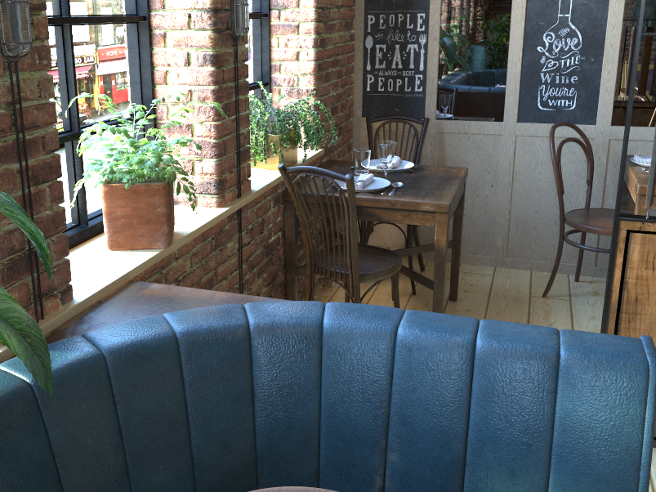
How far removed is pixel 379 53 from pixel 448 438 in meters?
3.08

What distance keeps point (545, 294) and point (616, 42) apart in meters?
1.39

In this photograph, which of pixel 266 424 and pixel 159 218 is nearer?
pixel 266 424

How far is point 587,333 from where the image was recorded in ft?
5.35

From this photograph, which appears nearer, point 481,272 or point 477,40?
point 477,40

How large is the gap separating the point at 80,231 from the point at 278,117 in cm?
122

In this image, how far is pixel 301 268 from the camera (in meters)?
3.42

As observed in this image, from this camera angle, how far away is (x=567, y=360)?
1554 mm

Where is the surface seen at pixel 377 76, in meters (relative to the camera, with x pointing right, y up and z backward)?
(0.29, 1.02, -4.32)

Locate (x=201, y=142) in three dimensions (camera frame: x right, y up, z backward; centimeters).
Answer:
(-46, 37, -255)

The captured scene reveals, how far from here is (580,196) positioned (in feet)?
13.8

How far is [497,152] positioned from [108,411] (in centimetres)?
324

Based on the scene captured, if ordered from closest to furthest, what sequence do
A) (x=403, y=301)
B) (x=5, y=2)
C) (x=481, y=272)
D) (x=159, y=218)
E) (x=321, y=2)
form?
1. (x=5, y=2)
2. (x=159, y=218)
3. (x=321, y=2)
4. (x=403, y=301)
5. (x=481, y=272)

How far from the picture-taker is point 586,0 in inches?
154

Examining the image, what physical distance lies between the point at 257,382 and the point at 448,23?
9.97ft

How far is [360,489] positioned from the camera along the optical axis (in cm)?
169

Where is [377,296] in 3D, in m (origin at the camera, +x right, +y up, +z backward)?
(0.27, -0.27, -4.00)

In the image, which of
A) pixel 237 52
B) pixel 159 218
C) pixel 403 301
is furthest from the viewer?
pixel 403 301

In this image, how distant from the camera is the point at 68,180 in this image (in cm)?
217

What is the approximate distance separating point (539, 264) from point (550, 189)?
457 mm

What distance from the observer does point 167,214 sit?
2124mm

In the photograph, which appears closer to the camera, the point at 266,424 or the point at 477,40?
the point at 266,424

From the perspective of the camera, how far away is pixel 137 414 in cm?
154
